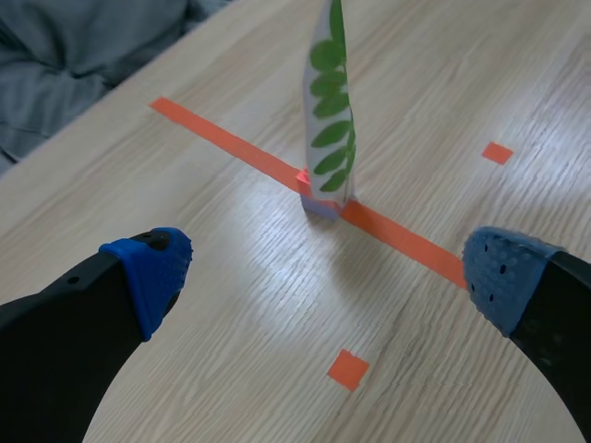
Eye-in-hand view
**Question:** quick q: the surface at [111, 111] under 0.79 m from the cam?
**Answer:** yes

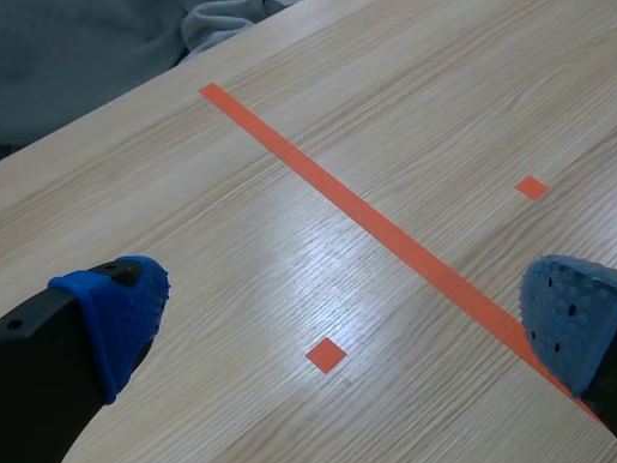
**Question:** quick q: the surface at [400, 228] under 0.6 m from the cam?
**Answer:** yes

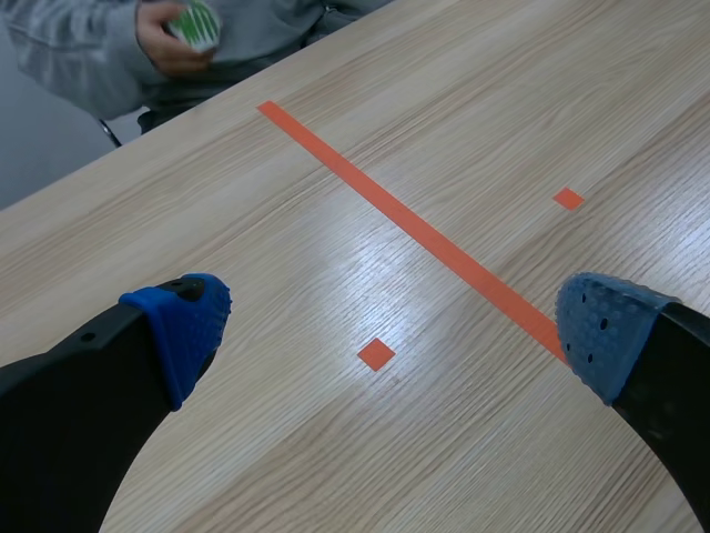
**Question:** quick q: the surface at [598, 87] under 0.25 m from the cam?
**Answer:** no

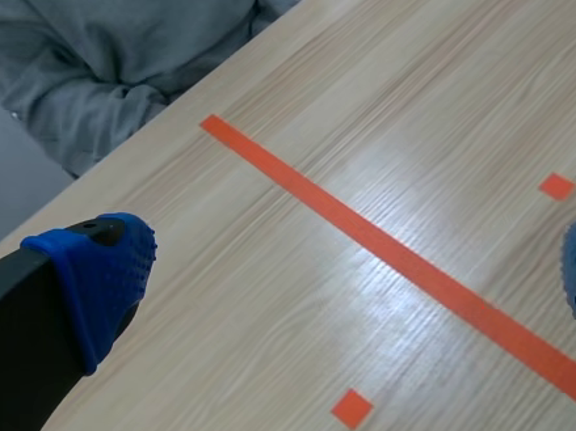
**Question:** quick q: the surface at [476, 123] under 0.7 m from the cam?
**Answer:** yes

